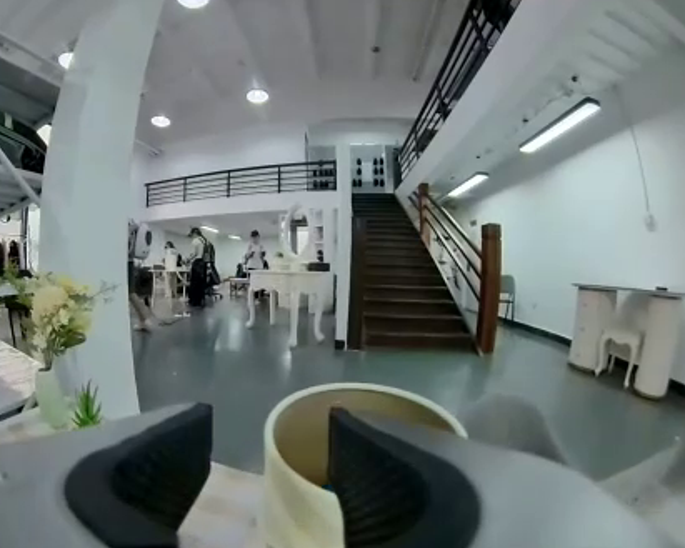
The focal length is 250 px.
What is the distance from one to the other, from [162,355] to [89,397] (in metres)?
2.08

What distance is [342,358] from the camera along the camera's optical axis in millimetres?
2219

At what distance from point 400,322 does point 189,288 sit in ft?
12.44

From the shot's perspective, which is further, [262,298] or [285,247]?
[262,298]

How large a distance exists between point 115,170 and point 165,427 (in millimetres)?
1005

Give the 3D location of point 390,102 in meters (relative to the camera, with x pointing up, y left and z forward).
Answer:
(3.955, -1.294, 5.428)

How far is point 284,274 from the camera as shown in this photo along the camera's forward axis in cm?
253.7

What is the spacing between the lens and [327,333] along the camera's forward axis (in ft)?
9.55

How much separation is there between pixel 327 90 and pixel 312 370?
241.15 inches

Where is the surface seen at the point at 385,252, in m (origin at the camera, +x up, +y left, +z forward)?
(0.340, -0.686, 4.068)

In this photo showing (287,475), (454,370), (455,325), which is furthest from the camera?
(455,325)

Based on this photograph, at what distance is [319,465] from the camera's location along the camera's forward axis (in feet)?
0.87

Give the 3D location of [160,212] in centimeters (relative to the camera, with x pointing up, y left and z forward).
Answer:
(177.6, 481.4, 556.4)

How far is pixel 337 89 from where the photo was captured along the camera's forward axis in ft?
17.44

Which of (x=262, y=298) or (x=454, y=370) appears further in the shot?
(x=262, y=298)

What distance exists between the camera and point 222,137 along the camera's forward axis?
5.74 metres

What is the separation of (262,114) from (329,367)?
6140mm

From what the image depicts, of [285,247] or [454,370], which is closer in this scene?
[454,370]

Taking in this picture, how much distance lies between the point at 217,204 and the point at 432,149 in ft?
15.86

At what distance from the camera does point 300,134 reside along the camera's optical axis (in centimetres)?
582.7

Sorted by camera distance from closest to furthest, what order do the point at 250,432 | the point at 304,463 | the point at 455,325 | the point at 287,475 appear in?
the point at 287,475 → the point at 304,463 → the point at 250,432 → the point at 455,325

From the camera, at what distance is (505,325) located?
361.4 centimetres

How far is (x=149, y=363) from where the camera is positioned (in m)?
1.62
